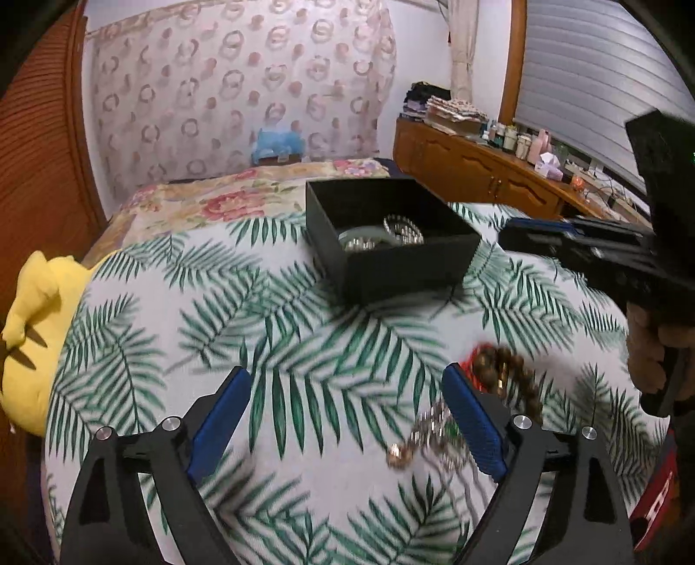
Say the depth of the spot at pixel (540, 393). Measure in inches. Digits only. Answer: 6.5
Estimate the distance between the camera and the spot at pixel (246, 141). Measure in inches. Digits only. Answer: 64.0
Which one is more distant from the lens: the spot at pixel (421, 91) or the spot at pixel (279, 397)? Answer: spot at pixel (421, 91)
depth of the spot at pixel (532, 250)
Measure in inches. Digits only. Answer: 5.1
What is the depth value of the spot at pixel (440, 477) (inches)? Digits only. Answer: 4.9
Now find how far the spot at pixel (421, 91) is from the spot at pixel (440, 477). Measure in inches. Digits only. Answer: 88.7
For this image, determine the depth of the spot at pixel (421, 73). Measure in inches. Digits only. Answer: 62.1
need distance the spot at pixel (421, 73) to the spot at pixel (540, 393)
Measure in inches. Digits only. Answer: 95.5
